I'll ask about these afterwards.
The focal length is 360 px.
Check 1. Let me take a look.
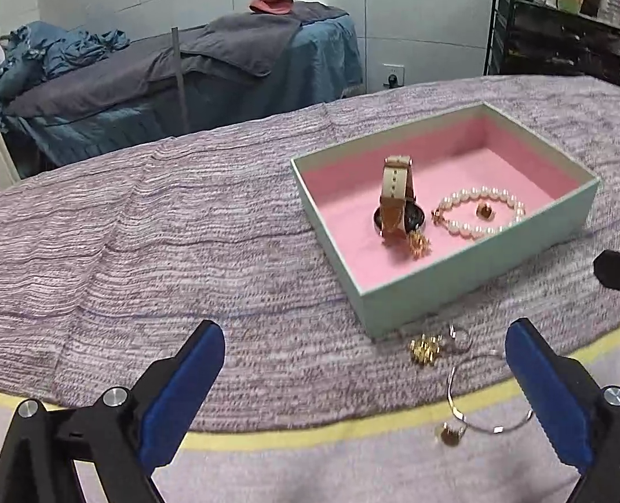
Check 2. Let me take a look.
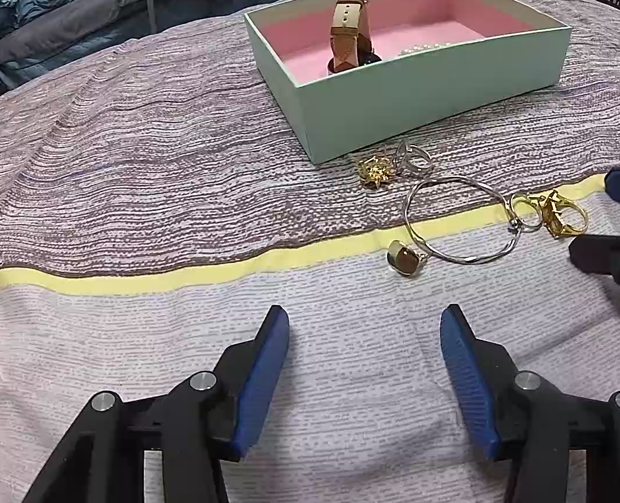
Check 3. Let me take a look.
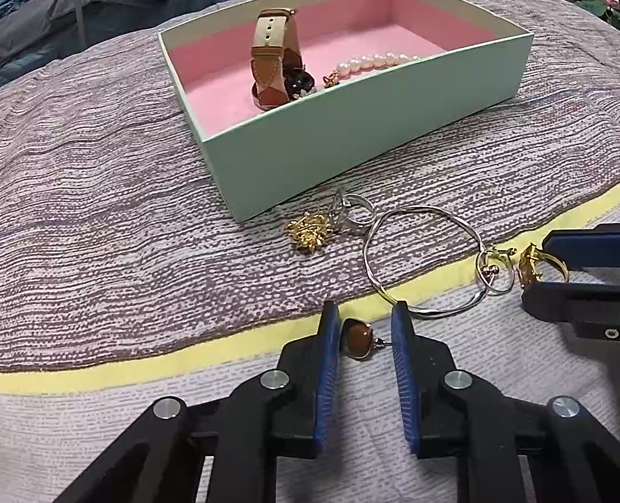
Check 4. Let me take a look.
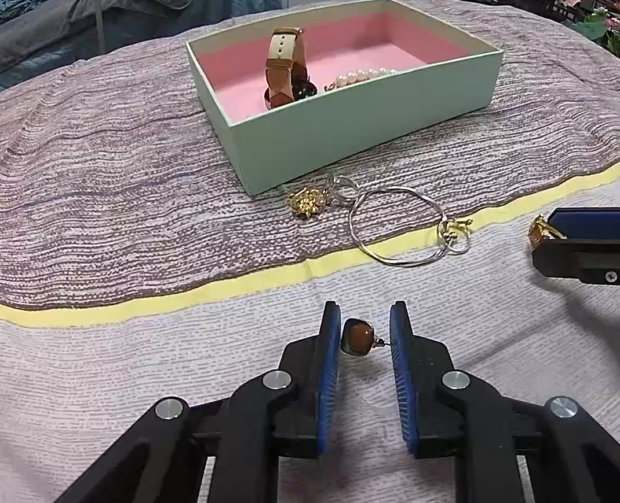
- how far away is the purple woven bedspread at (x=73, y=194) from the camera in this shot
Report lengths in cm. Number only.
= 20.0
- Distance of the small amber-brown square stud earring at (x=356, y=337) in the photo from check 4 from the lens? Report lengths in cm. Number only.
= 12.3
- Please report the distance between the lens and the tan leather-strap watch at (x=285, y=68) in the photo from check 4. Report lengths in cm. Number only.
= 20.6
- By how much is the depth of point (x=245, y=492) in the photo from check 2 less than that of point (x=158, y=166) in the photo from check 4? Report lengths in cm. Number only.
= 12.7
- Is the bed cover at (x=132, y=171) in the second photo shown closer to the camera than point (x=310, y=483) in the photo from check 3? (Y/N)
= N.
